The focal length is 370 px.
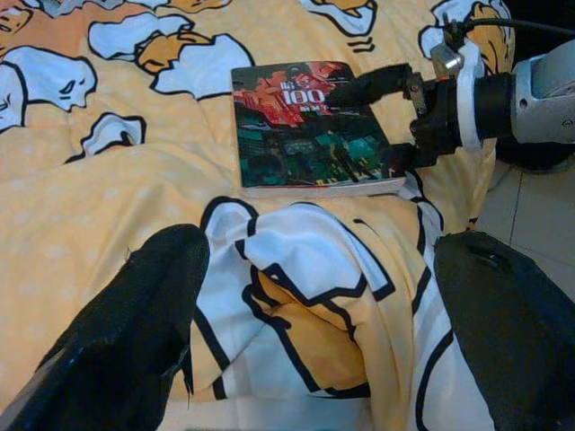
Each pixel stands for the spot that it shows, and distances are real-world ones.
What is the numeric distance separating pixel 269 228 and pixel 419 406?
0.16 metres

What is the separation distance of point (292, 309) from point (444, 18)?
498mm

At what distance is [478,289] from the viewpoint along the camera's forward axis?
80mm

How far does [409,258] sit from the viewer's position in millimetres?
269

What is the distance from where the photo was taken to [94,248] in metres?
0.25

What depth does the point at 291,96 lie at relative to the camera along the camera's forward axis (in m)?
0.40

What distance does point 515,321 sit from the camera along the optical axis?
0.225ft

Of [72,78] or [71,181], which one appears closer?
[71,181]

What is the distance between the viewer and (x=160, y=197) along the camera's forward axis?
27.3 centimetres

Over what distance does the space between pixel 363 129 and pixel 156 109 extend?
0.710 ft

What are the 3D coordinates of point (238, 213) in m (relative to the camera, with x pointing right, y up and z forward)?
(-0.039, 0.003, 0.276)

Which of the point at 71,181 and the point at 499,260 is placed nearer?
the point at 499,260

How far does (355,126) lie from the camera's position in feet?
1.21

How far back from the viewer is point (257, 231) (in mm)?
256

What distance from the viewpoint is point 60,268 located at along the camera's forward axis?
240mm

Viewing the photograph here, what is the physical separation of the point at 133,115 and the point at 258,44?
0.614 ft

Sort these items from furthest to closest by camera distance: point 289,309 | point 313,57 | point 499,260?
point 313,57, point 289,309, point 499,260

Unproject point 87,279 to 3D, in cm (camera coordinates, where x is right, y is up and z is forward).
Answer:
(-13.0, -4.0, 23.4)

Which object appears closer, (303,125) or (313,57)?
(303,125)

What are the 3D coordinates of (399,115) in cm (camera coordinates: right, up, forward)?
(12.1, 11.3, 40.6)

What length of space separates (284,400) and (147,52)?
42.6cm

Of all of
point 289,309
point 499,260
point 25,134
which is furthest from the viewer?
point 25,134

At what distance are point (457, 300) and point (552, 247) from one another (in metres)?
1.14
